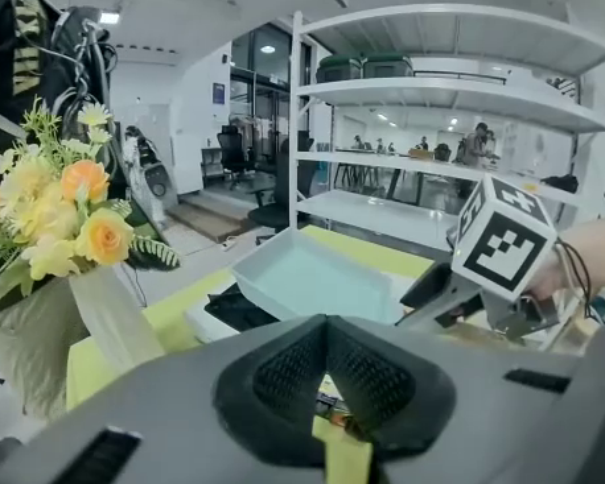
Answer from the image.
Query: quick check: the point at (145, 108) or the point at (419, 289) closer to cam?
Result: The point at (419, 289) is nearer the lens.
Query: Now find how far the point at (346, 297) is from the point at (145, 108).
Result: About 374.6 centimetres.
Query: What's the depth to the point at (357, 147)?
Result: Close to 154.6 centimetres.
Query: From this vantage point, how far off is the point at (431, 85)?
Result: It's about 63.4 centimetres away.
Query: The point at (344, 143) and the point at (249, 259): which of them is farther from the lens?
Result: The point at (344, 143).
